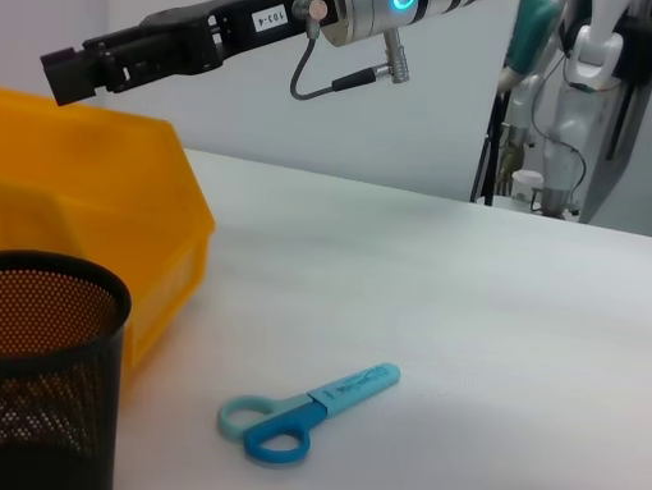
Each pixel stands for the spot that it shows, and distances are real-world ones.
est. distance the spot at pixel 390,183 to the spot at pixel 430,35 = 0.16 m
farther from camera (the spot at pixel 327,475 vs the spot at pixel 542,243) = the spot at pixel 542,243
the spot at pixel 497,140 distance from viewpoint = 2.40 m
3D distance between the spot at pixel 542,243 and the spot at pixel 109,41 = 0.44 m
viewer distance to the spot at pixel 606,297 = 0.63 m
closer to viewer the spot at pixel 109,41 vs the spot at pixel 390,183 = the spot at pixel 109,41
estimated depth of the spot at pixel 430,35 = 0.76 m
